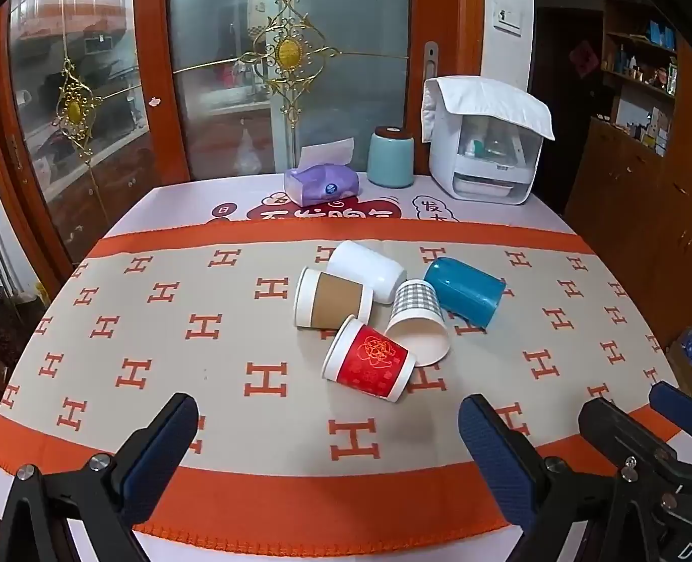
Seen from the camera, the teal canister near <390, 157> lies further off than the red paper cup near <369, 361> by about 39 cm.
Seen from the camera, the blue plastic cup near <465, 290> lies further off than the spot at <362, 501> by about 15 cm.
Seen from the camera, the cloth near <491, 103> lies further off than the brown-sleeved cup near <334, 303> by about 19 cm.
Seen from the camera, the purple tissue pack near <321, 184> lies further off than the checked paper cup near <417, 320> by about 31 cm.
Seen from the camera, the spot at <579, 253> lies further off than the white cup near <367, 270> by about 18 cm.
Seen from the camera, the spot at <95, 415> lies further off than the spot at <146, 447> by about 19 cm.
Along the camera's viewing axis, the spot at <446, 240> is 55 cm out.
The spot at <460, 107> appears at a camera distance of 53 cm.
